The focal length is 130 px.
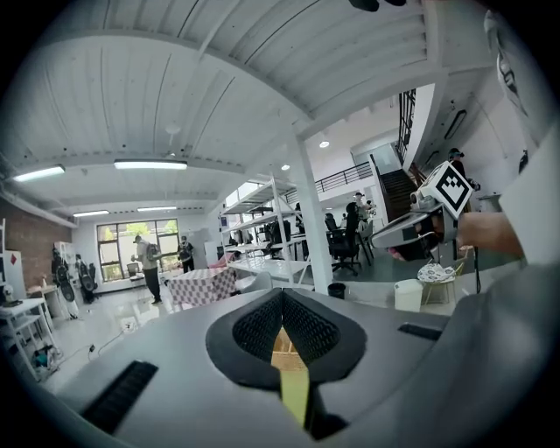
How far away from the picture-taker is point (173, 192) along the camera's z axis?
10.620 feet

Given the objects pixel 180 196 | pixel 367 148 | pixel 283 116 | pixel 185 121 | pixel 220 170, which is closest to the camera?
pixel 185 121

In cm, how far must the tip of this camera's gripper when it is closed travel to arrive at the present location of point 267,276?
127.0

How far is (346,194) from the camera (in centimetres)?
695.2

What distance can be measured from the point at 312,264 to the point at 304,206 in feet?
2.868

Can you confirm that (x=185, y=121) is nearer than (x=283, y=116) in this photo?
Yes

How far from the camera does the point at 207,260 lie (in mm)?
4887

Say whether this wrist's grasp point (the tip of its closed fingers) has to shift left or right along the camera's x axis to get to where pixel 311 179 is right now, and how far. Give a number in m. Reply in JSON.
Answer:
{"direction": "right", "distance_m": 0.447}

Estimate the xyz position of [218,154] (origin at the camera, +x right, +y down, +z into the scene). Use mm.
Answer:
(-1257, -1380, 2334)

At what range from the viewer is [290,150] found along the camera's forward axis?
1966mm

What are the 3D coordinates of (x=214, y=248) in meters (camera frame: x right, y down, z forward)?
(-2.813, 1.066, 5.226)

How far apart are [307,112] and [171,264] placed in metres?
6.530

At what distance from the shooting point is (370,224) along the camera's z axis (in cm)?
210.7

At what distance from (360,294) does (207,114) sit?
3.280m

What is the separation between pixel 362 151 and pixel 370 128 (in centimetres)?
153.9

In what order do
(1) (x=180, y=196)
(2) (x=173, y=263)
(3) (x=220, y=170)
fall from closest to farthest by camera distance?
(3) (x=220, y=170) → (1) (x=180, y=196) → (2) (x=173, y=263)

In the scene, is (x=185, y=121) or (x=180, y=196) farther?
(x=180, y=196)

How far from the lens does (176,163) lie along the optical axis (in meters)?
1.660

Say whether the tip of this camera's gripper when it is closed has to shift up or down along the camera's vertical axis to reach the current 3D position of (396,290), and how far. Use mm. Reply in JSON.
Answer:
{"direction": "down", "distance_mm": 625}

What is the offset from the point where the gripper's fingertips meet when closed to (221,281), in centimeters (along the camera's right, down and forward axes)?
(-84.8, 77.6, 158.7)

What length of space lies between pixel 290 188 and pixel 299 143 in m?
0.746

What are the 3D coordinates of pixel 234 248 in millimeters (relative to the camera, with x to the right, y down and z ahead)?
(-948, 534, 2610)

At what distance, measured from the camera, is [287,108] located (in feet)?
4.541

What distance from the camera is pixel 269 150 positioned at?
2.356 meters

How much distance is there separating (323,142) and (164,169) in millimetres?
6880

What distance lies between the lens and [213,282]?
4.987ft

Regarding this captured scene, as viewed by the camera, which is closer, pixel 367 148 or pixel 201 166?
pixel 201 166
